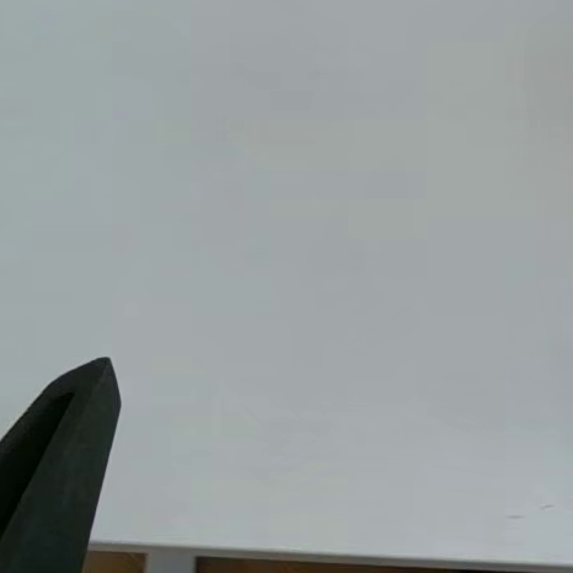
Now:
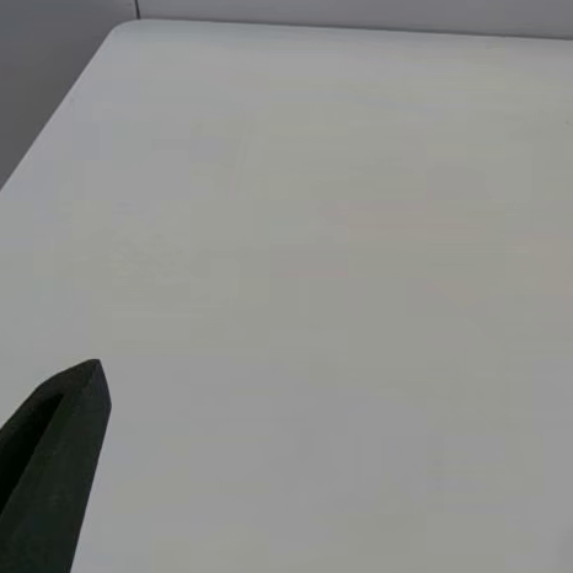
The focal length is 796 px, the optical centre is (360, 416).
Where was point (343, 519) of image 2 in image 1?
[255, 371]
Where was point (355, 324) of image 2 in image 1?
[268, 164]
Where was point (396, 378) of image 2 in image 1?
[305, 226]
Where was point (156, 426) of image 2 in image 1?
[82, 276]
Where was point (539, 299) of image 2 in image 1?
[445, 139]
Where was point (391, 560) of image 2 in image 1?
[295, 408]
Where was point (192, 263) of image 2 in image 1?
[102, 84]
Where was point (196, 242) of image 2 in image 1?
[104, 57]
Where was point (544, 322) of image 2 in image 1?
[447, 166]
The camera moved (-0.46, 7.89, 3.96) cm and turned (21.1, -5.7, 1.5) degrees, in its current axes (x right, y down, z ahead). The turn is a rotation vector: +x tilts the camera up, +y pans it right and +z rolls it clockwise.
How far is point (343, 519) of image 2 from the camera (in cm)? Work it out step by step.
Match in image 1: (255, 371)
Lens distortion: small
With the camera's turn undone = (255, 371) rotated by (-21.1, 5.7, -1.5) degrees = (335, 674)
Parallax in y = 674 - 519 = 155 px
Pixels from centre = 674 - 416 = 258 px
Depth = (focal length * move down - pixels from centre * move ahead) / parallax = (796 * 7.89 - 258 * 3.96) / 155 = (6280.44 - 1021.68) / 155 = 5258.76 / 155 = 33.9 cm
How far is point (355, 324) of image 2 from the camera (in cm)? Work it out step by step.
Match in image 1: (268, 164)
Lens distortion: small
With the camera's turn undone = (268, 164) rotated by (-21.1, 5.7, -1.5) degrees = (348, 467)
Parallax in y = 467 - 324 = 143 px
Pixels from centre = 467 - 416 = 51 px
Depth = (focal length * move down - pixels from centre * move ahead) / parallax = (796 * 7.89 - 51 * 3.96) / 143 = (6280.44 - 201.96) / 143 = 6078.48 / 143 = 42.5 cm
